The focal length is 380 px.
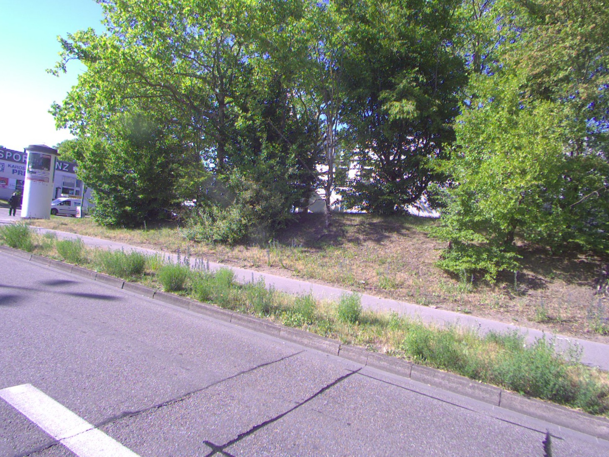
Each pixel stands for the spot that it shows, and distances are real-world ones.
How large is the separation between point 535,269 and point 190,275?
892cm

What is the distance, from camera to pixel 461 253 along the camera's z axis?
10329mm

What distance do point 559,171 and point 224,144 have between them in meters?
12.9

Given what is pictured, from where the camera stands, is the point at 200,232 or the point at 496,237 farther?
the point at 200,232

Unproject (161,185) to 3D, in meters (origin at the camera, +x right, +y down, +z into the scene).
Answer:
(-6.45, -1.86, 16.94)

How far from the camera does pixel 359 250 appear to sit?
41.0 ft

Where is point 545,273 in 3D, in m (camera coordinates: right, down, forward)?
(6.27, 1.12, 9.79)

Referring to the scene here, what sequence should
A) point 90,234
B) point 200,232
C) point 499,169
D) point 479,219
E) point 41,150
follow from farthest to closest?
1. point 41,150
2. point 90,234
3. point 200,232
4. point 479,219
5. point 499,169

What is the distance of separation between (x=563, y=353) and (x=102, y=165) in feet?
59.0

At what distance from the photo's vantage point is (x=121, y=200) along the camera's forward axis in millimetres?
16888

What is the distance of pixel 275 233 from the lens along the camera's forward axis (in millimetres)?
14137

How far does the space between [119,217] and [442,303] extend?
1444 cm

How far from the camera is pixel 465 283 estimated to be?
31.6 ft

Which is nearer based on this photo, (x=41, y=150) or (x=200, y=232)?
(x=200, y=232)

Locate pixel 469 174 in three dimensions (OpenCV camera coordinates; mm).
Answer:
(4907, -1537, 11231)

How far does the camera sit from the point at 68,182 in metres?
53.3

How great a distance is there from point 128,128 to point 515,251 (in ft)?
57.5

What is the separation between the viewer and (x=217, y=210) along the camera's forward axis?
46.0 feet

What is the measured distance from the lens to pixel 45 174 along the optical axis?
69.0ft

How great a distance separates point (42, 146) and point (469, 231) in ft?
74.5

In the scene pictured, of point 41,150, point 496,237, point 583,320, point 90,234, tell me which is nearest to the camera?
point 583,320

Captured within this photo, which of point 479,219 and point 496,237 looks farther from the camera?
point 496,237

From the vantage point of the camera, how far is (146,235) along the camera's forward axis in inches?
620
